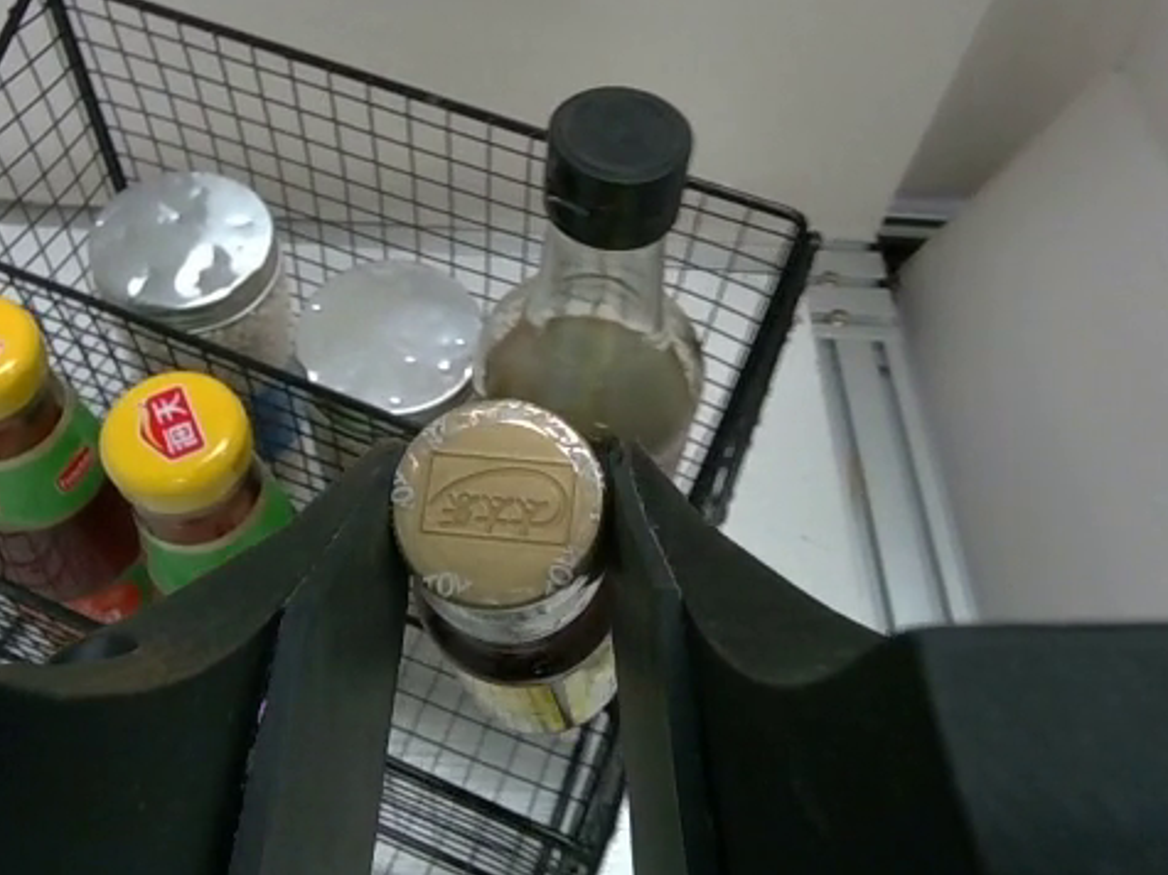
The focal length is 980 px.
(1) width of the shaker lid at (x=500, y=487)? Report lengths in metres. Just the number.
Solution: 0.027
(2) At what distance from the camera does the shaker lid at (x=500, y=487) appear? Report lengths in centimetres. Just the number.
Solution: 12.5
